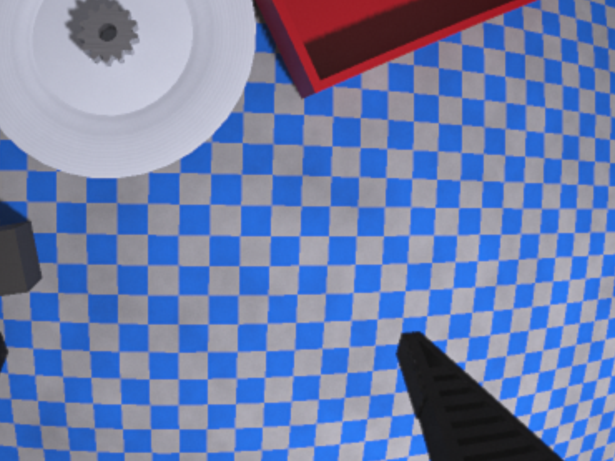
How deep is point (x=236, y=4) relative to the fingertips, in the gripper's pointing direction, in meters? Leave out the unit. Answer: 0.287
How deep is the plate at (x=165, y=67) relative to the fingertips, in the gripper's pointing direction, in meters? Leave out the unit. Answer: 0.271
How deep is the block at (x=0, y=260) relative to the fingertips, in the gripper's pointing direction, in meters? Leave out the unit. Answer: 0.169
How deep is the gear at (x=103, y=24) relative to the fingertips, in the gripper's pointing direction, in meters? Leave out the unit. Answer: 0.263
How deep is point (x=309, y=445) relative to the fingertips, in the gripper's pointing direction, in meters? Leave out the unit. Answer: 0.158
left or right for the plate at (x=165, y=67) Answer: left
